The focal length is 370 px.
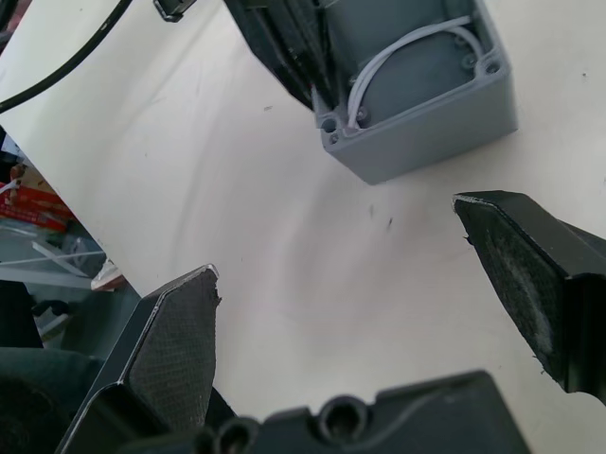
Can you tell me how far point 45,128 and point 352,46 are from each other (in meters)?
0.284

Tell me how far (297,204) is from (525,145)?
0.347 ft

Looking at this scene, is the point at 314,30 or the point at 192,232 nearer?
the point at 314,30

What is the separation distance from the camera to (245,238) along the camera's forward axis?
199 mm

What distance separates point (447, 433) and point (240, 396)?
0.481ft

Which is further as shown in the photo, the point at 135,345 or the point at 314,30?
the point at 314,30

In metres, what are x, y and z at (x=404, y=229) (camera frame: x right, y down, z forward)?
(0.044, 0.002, 0.166)

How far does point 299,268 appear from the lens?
0.593ft

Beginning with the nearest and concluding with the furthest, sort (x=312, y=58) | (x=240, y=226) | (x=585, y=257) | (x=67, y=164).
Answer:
(x=585, y=257), (x=312, y=58), (x=240, y=226), (x=67, y=164)

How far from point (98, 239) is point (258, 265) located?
124 millimetres

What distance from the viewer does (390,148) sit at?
0.144 m

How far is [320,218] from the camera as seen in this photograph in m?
0.185

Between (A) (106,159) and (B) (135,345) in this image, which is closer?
(B) (135,345)

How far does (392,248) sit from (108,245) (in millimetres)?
179

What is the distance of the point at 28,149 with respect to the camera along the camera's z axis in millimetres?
311

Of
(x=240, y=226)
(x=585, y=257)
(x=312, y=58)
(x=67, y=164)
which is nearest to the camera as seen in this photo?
(x=585, y=257)

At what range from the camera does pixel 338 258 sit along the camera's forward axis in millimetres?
175

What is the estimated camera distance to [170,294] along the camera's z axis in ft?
0.269

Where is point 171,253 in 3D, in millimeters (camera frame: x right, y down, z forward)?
(-77, 17, 216)

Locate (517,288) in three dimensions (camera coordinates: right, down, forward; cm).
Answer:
(4.5, 1.3, 7.8)

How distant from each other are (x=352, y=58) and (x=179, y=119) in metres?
0.143

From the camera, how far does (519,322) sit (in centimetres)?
8.0

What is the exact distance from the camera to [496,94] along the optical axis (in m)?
0.121
